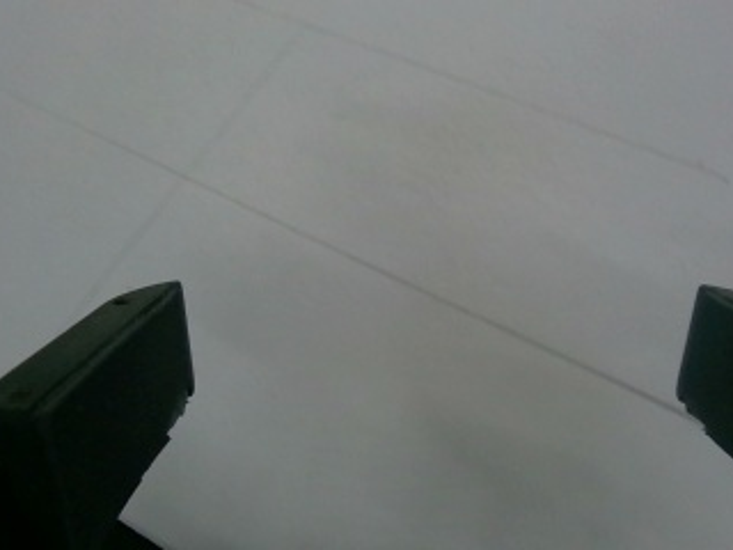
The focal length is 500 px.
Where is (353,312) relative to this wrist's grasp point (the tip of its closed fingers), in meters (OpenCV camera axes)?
(-0.018, 0.005, 0.062)

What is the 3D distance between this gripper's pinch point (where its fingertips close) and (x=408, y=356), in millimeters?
58

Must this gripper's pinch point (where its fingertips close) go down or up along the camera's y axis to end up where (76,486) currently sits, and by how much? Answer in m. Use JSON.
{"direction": "down", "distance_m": 0.018}

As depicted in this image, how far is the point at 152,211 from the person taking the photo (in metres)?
0.20

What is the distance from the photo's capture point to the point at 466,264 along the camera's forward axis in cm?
17.7

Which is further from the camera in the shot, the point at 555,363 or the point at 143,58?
the point at 143,58

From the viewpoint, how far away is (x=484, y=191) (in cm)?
18.8

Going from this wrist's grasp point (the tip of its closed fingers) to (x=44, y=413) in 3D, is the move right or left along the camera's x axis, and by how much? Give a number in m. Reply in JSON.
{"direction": "left", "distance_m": 0.050}

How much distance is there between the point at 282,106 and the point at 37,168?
0.342 feet

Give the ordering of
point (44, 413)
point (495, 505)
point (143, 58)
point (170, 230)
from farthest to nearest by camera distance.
point (143, 58) → point (170, 230) → point (495, 505) → point (44, 413)

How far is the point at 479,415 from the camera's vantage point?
15.7cm

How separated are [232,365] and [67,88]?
15.4 centimetres

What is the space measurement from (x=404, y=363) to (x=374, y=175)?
7.5cm

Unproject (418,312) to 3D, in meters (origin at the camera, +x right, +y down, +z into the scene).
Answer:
(0.018, 0.013, 0.172)

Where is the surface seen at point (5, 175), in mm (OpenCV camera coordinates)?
(-149, -41, 210)

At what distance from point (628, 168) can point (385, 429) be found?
0.13 meters

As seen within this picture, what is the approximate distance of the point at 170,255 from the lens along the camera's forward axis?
0.19m

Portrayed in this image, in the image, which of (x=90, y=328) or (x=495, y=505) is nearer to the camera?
(x=90, y=328)

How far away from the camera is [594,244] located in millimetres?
177

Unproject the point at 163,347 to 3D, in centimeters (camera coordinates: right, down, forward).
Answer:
(-3.4, 1.2, 8.5)

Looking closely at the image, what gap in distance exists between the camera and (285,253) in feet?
0.61

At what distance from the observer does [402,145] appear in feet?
0.65

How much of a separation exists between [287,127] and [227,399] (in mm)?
111

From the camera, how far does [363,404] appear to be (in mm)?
162

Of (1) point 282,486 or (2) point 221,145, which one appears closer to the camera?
(1) point 282,486

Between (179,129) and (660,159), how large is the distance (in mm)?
195

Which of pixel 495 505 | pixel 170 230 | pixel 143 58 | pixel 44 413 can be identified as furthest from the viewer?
pixel 143 58
